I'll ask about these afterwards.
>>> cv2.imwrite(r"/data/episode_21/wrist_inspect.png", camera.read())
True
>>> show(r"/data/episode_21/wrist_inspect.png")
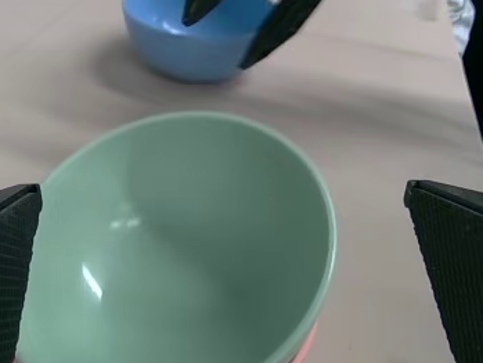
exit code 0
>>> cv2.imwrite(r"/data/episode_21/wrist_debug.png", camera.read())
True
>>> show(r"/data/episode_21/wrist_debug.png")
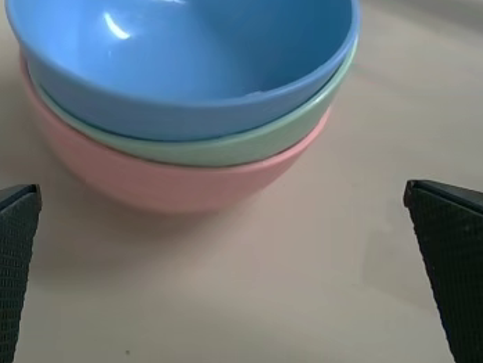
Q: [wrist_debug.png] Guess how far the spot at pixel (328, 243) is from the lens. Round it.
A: roughly 10 inches
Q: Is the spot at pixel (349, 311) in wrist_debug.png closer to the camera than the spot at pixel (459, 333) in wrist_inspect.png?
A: no
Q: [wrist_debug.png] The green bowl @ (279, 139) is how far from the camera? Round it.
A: roughly 8 inches
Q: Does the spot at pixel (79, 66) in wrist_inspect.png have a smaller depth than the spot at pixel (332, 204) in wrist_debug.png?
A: no
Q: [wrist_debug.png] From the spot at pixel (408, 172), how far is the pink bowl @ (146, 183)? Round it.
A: roughly 6 inches
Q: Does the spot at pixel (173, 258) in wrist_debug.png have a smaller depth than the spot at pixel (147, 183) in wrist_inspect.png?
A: yes
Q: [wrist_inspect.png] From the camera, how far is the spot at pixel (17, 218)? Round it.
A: roughly 3 inches
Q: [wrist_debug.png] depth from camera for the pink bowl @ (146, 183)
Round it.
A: roughly 8 inches
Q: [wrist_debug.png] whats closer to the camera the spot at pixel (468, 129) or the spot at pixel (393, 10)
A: the spot at pixel (468, 129)
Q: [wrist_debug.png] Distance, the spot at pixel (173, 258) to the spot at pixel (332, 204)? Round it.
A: roughly 3 inches
